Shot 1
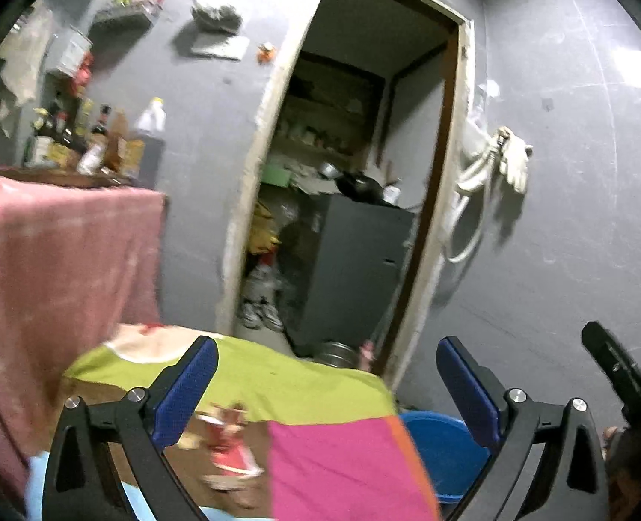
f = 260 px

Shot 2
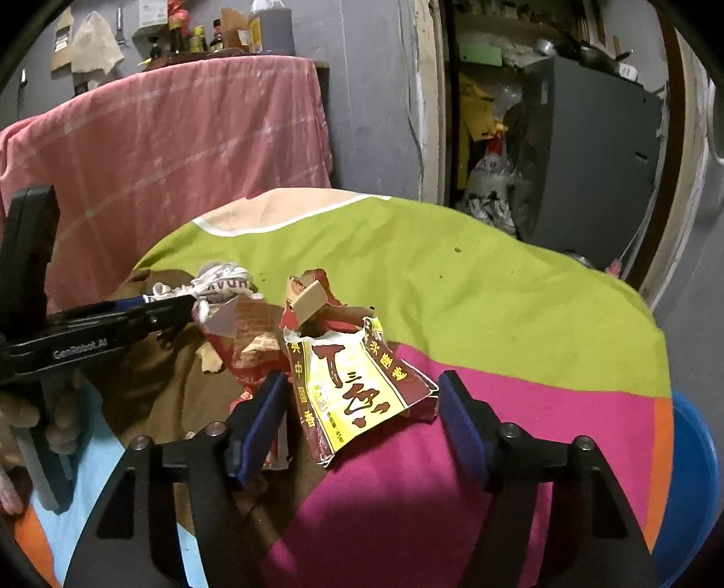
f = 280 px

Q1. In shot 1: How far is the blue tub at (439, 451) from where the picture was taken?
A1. ~46 cm.

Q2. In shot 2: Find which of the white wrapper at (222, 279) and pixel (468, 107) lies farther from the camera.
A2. Pixel (468, 107).

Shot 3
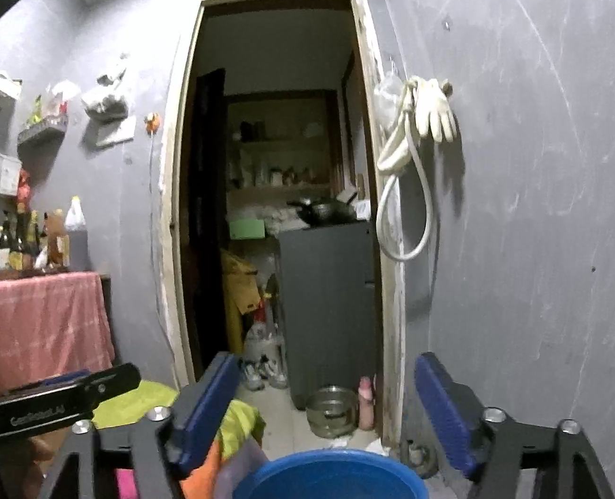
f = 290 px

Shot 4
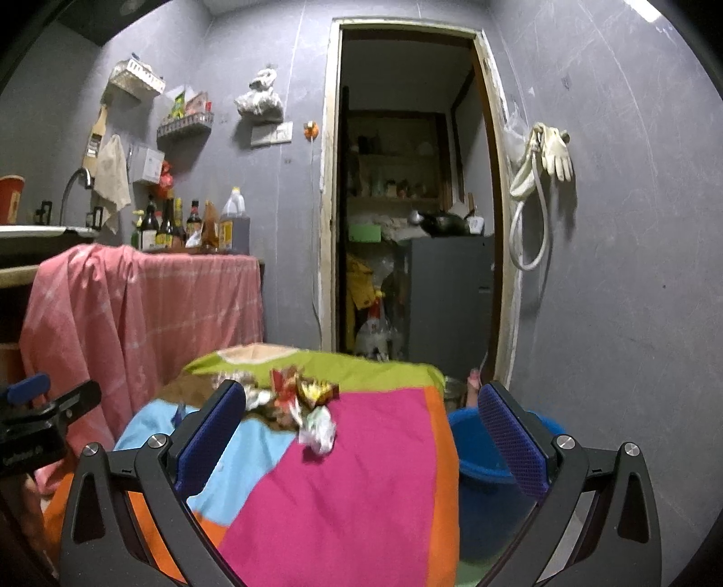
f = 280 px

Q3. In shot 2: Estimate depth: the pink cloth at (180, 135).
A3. ~25 cm.

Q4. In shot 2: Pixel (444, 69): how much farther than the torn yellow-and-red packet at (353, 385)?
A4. ~33 cm.

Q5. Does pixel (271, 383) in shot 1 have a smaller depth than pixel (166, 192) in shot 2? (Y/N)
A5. N.

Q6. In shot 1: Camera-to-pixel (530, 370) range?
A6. ~54 cm.

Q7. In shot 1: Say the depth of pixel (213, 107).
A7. ~63 cm.

